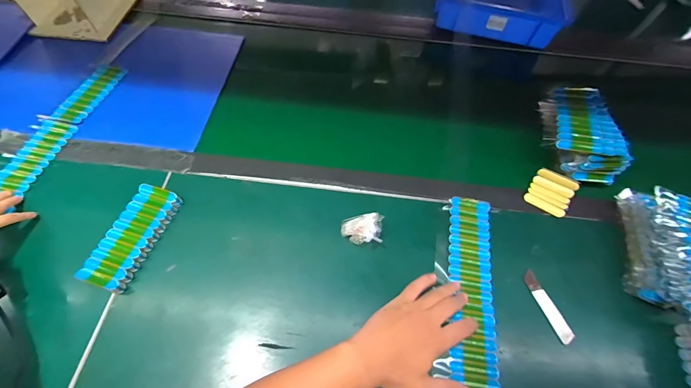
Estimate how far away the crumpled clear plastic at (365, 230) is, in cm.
46.1
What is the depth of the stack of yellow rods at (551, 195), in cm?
52.0
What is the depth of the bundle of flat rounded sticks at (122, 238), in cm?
44.9
